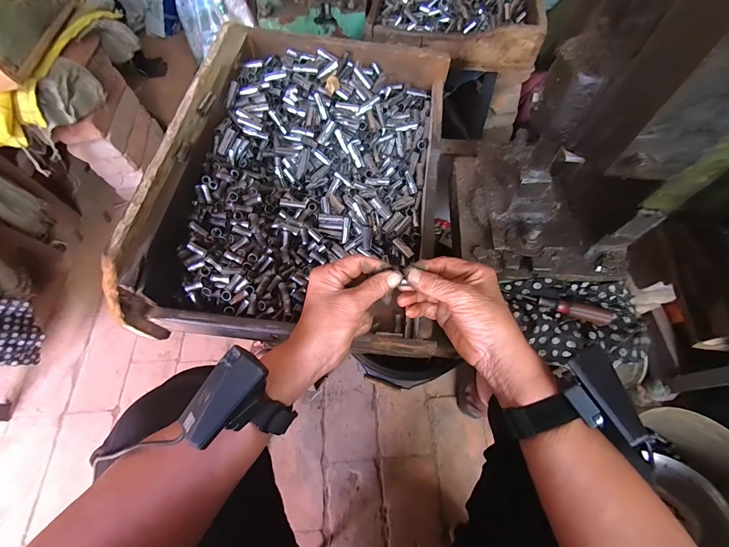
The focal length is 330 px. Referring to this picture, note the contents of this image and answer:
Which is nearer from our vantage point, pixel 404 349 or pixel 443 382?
pixel 404 349

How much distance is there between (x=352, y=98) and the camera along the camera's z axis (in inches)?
20.66

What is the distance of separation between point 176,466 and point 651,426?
0.80 m

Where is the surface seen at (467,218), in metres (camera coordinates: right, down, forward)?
(0.151, -0.080, 0.474)

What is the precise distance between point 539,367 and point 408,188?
32.9 centimetres

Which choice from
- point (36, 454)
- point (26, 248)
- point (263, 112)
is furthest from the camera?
point (26, 248)

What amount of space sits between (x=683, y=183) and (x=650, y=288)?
394 mm

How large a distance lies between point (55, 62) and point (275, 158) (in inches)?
24.98

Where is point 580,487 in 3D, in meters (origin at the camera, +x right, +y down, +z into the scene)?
(0.160, 0.158, 0.237)

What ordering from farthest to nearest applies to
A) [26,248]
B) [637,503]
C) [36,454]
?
[26,248] → [36,454] → [637,503]

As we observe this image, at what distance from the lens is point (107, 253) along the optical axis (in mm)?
336

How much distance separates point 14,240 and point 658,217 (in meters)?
1.29

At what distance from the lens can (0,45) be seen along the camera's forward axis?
593 millimetres

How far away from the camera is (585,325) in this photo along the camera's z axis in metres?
0.42

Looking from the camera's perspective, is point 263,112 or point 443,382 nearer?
point 263,112

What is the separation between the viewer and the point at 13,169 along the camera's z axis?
79.2cm

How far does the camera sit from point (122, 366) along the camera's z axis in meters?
0.80

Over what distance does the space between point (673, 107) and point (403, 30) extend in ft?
1.75

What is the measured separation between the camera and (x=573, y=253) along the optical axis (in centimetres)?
43.9

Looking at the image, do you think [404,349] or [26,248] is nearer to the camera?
[404,349]

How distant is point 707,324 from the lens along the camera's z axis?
1.306 feet

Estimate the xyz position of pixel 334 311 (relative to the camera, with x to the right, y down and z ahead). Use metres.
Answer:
(-0.026, 0.034, 0.290)

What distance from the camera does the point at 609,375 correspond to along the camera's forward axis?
0.25 metres
